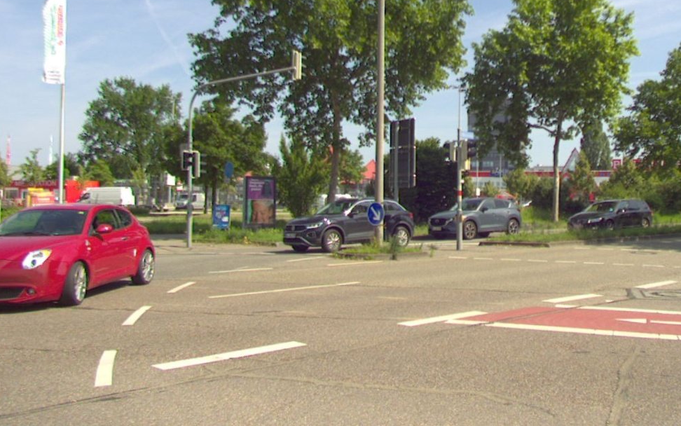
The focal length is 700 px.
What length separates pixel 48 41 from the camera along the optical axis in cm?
3621

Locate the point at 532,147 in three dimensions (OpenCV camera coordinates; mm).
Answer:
(11423, -3779, 40413)

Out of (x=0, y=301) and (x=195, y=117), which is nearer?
(x=0, y=301)

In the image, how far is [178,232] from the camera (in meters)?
31.1

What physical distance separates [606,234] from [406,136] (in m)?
10.5

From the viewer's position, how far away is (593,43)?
3174cm

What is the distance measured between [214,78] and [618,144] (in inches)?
1203

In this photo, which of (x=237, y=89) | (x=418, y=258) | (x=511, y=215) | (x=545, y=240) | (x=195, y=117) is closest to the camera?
(x=418, y=258)

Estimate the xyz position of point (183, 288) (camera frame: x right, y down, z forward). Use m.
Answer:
(-2.65, 1.25, 12.67)

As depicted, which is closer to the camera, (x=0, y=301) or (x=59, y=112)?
(x=0, y=301)

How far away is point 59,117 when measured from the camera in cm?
3687

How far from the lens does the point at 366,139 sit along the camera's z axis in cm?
3232

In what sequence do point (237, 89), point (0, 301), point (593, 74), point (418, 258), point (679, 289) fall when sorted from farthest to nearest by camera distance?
point (593, 74)
point (237, 89)
point (418, 258)
point (679, 289)
point (0, 301)

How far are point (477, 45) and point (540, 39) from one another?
338 centimetres

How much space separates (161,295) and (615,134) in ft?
111

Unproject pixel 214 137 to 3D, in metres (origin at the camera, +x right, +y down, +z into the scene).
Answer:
(-7.10, -4.23, 41.09)

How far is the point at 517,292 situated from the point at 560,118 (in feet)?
90.0

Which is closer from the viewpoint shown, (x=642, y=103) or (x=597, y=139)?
(x=597, y=139)

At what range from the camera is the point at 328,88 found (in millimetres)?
27933

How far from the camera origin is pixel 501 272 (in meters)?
14.5

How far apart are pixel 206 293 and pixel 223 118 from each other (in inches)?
1194

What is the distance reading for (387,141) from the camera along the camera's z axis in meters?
33.1

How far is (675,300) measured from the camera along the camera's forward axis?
34.0ft
